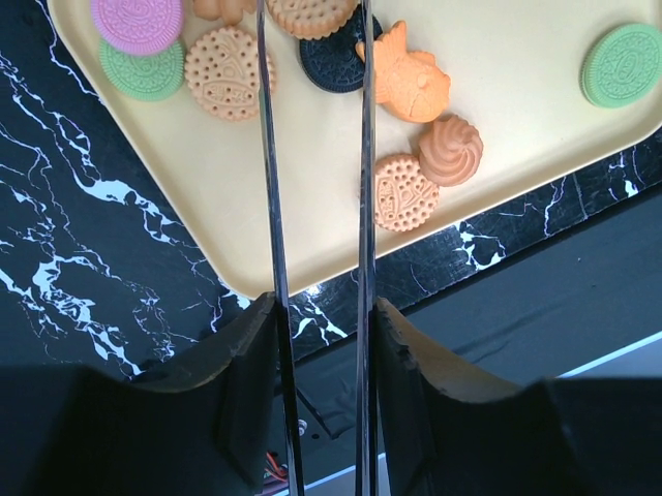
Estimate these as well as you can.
**do i go right to grab the round dotted cookie near (221, 69)? Answer yes or no.**
no

**is the orange fish-shaped cookie near (412, 87) left of the jaws
Answer yes or no.**
no

**Project the fingertip-to-orange fish-shaped cookie near (412, 87) vector onto the approach axis: how long is it? Roughly is fine. Tell me briefly.**
Around 12 cm to go.

**Please estimate the fingertips' distance from the yellow tray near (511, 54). Roughly is fine. Tell me briefly.**
Looks like 19 cm.

**From the tips of the fingers, how far is it to the green cookie near (148, 78)? Roughly is fine. Tell me briefly.**
16 cm.

